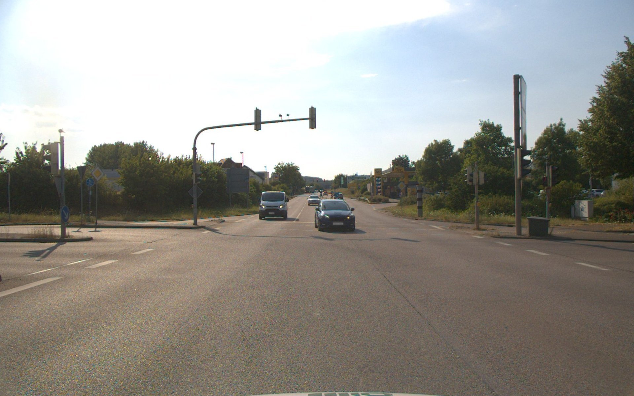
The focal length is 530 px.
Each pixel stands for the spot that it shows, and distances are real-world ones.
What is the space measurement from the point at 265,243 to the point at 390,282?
9127 mm

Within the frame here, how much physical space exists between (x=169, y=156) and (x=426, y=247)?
36.9 metres

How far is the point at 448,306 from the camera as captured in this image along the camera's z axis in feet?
25.7

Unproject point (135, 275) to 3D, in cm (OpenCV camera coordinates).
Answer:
(-379, 156, 1084)

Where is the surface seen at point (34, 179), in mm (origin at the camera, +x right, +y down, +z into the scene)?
(-22753, -1166, 42174)

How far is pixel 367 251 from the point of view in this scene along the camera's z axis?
16.0 metres

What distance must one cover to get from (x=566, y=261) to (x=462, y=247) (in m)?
4.04

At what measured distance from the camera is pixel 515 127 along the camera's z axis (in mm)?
21857

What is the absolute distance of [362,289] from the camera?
30.2ft

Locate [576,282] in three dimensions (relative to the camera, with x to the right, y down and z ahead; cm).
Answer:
(483, 160, 1014)

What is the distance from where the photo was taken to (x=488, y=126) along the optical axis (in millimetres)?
61788

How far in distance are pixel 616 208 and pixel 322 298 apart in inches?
1289

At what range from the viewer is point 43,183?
1663 inches

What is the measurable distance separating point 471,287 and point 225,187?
2128 inches

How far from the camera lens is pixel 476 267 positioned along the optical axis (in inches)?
486

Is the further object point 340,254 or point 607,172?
point 607,172

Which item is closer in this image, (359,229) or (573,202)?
(359,229)

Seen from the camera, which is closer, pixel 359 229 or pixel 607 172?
pixel 359 229

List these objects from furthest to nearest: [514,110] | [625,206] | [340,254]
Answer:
[625,206] > [514,110] > [340,254]

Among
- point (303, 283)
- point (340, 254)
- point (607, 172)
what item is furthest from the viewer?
point (607, 172)

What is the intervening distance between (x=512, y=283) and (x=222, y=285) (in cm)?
538

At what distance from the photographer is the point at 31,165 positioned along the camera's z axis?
43.5m

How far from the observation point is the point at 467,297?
28.0ft
